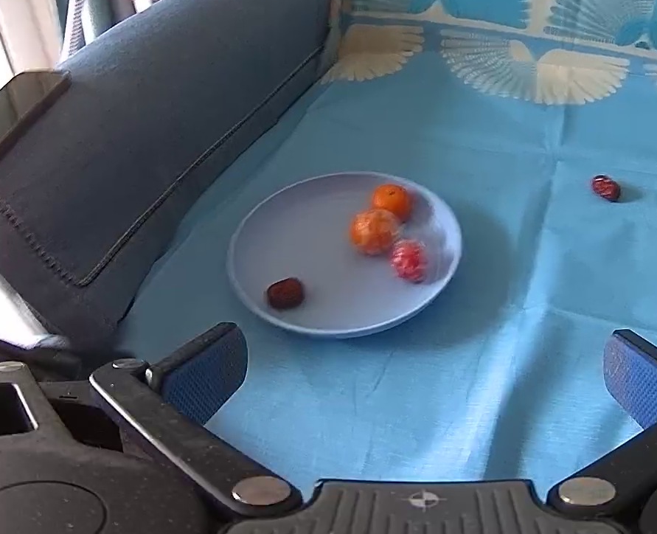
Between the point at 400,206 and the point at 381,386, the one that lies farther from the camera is the point at 400,206.
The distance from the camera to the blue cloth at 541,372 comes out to 38 centimeters.
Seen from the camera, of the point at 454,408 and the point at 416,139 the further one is the point at 416,139.
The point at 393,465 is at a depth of 35 centimeters.
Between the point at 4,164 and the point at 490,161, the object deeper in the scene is the point at 490,161.
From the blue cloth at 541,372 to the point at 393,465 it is 13 centimeters.
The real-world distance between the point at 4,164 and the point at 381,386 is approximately 36 centimeters.
